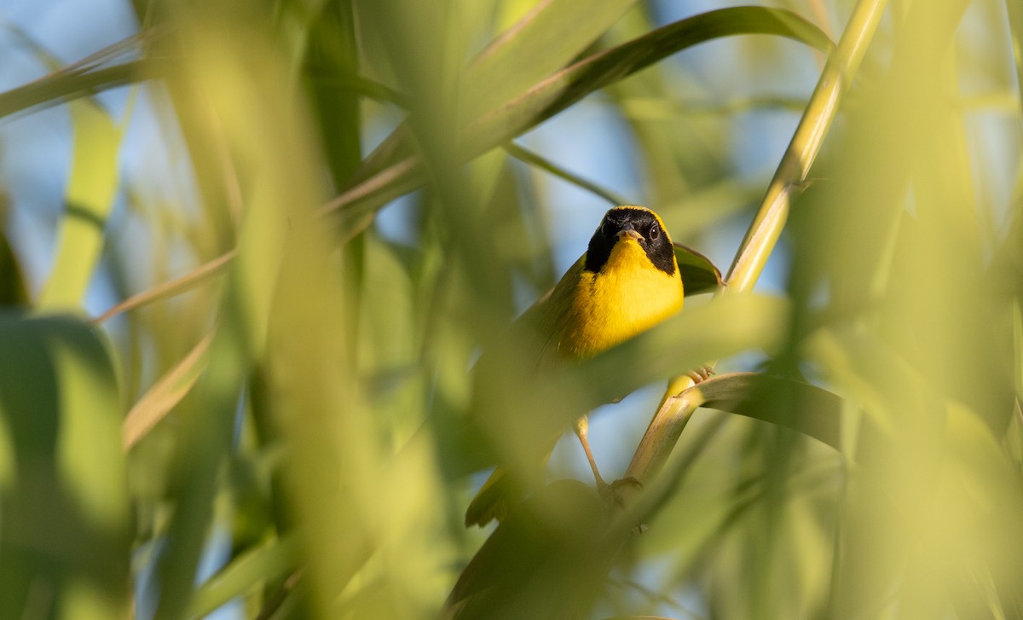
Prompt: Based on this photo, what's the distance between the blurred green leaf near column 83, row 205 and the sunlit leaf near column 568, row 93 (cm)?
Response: 18.8

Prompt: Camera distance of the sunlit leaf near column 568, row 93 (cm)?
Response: 44.5

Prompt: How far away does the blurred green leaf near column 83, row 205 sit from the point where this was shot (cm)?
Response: 49.9

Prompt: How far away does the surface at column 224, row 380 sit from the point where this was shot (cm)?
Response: 35.4

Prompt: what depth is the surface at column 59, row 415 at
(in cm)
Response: 35.0

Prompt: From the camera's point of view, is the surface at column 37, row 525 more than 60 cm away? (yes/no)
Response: no

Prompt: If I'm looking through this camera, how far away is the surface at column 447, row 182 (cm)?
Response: 29.7

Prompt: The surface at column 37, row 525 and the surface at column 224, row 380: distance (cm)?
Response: 5.8

